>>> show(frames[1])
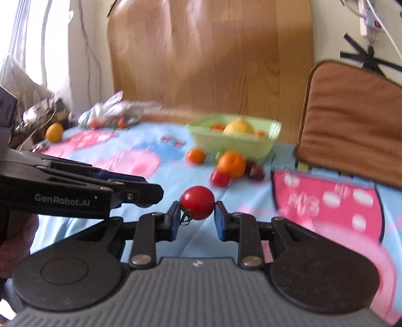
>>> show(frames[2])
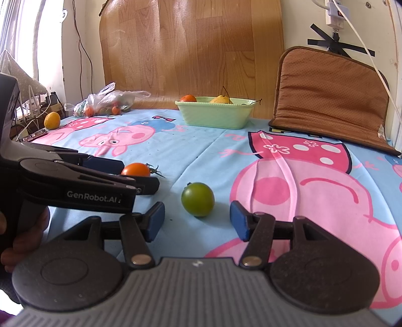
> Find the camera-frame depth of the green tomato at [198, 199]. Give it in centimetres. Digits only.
15.0
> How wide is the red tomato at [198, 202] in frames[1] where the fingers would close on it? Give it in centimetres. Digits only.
2.5
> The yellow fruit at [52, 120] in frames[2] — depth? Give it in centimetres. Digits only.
47.0
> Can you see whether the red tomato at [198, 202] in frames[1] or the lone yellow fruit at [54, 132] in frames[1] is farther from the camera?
lone yellow fruit
